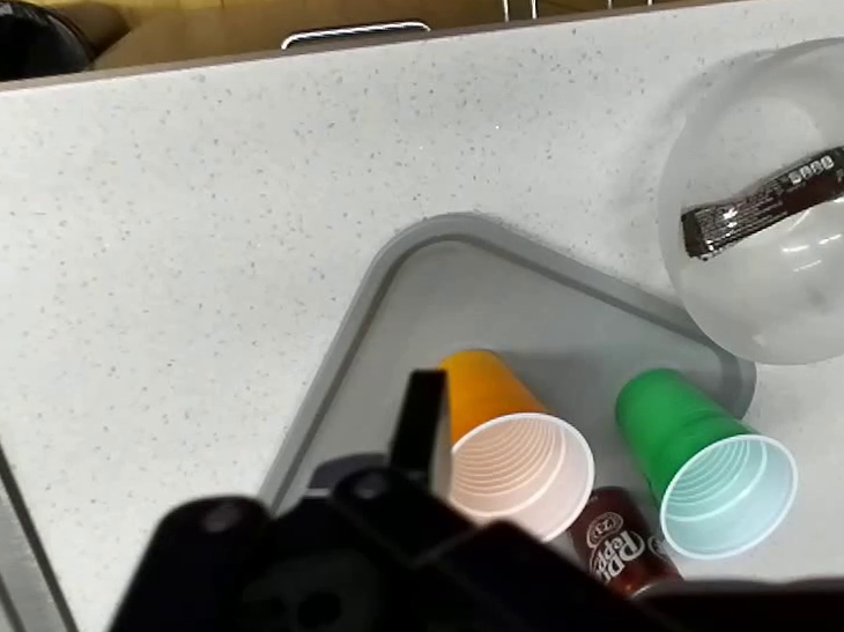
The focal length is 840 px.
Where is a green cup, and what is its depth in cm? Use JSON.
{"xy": [713, 495], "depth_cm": 56.7}
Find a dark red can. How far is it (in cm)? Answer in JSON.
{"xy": [621, 555], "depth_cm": 57.2}
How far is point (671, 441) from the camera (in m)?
0.52
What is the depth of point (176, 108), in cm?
45.7
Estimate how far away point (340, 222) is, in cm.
50.7
